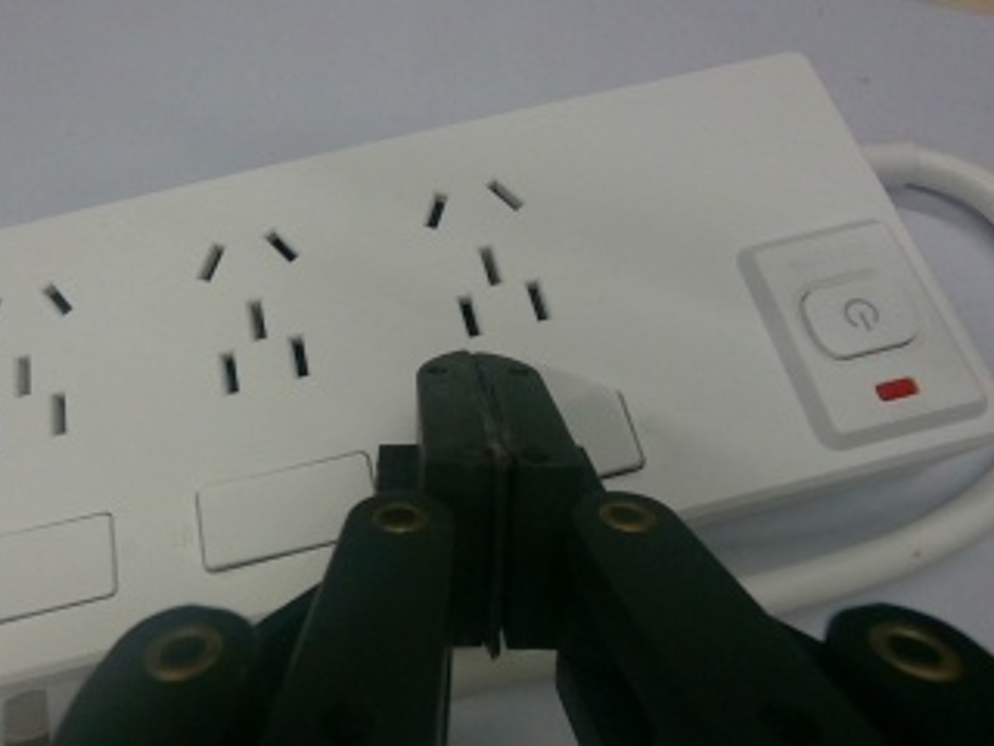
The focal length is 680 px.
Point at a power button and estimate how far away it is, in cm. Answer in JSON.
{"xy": [861, 321], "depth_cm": 11.4}
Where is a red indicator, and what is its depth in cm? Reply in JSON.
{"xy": [893, 390], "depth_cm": 11.0}
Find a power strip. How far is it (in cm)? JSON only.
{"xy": [94, 393], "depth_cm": 12.1}
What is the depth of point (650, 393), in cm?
11.4
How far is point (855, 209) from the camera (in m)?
0.12
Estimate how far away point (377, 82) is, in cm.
17.5
